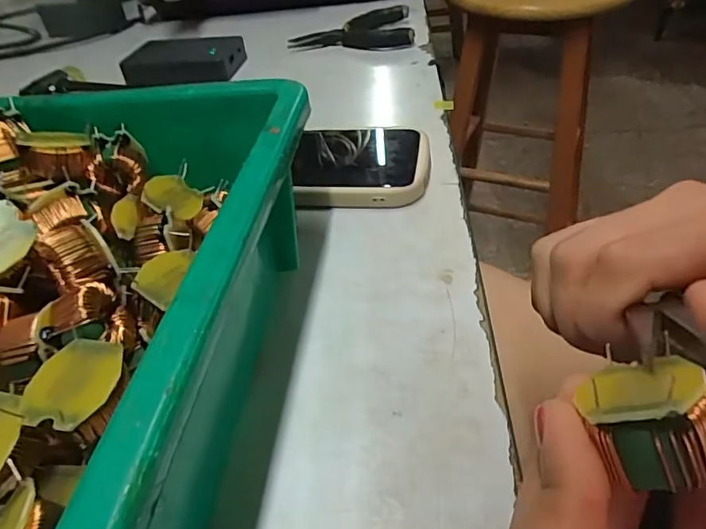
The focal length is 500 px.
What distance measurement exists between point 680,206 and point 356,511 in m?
0.149

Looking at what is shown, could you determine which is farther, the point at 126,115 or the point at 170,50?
the point at 170,50

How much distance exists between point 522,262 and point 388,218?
1.109m

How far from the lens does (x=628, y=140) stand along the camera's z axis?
5.835 ft

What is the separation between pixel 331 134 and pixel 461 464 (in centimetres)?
24.1

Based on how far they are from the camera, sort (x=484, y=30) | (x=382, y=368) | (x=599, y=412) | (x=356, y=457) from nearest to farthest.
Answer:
(x=599, y=412) < (x=356, y=457) < (x=382, y=368) < (x=484, y=30)

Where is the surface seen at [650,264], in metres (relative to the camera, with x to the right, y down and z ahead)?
(0.088, 0.000, 0.149)

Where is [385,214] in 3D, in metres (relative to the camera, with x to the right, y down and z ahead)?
(0.018, -0.028, 0.287)

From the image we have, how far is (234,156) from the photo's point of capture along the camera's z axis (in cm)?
26.3

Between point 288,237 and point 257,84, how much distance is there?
0.079 metres

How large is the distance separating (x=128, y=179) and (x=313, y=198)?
0.099 metres

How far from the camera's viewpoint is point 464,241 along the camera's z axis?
0.263 m

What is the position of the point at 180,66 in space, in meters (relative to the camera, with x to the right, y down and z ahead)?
(-0.156, -0.179, 0.454)

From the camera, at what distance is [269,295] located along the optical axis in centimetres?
22.9

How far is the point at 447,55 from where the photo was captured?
8.130 ft

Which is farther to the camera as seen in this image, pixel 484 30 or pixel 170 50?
pixel 484 30

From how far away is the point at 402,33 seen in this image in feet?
1.579

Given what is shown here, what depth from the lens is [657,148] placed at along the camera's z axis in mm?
1720

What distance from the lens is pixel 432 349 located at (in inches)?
8.33

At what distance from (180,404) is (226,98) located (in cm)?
17.6

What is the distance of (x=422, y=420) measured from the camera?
187 mm

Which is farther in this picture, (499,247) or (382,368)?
(499,247)

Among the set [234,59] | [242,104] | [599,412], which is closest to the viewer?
[599,412]
